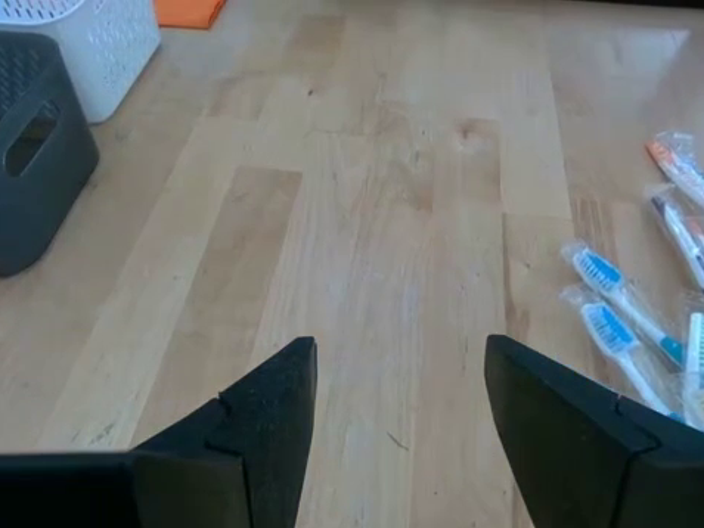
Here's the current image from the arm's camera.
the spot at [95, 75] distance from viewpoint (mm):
342
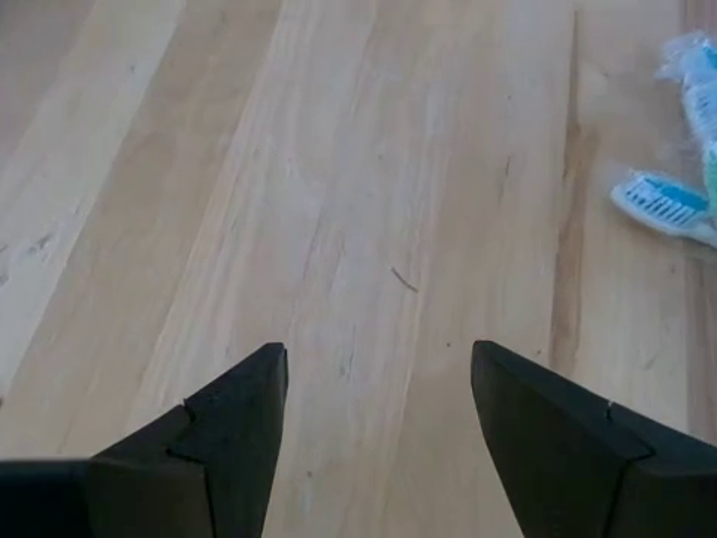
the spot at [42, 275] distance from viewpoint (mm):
182
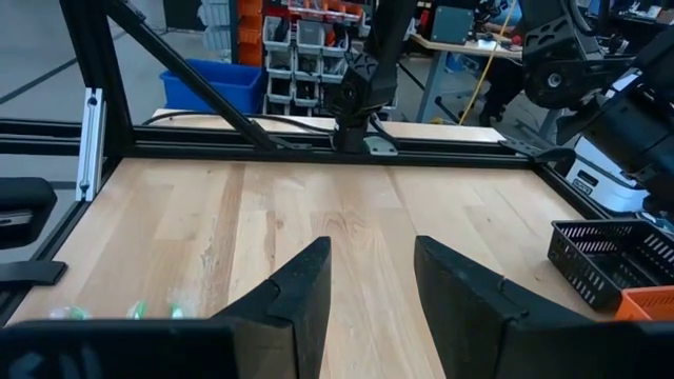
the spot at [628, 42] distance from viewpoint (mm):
2070
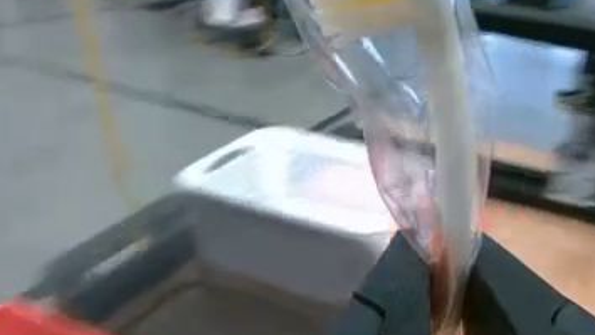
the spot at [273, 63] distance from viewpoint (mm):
4279
